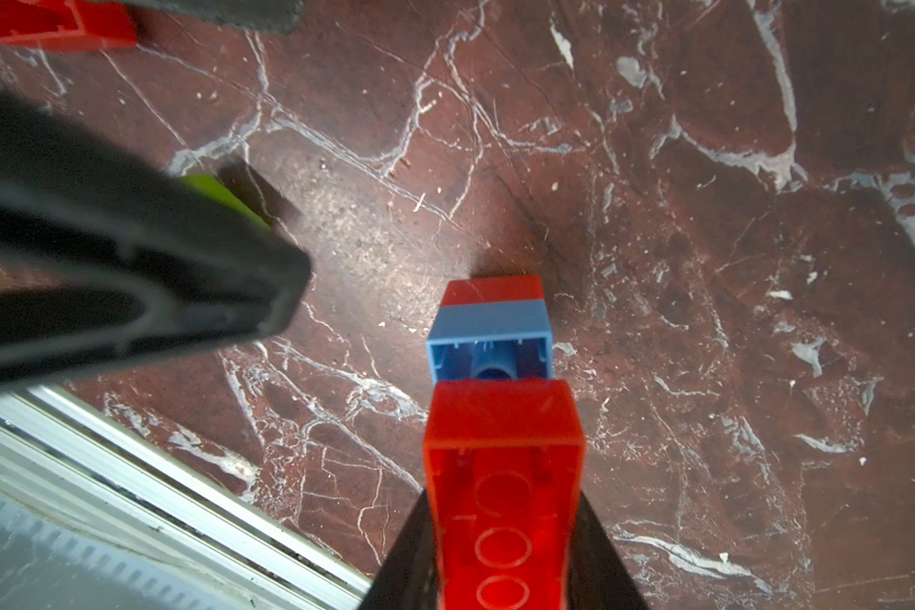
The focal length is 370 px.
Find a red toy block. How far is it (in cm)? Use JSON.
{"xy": [504, 441], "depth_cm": 7.0}
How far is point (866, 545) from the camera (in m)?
0.24
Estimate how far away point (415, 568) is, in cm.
6.9
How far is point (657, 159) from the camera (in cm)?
15.1
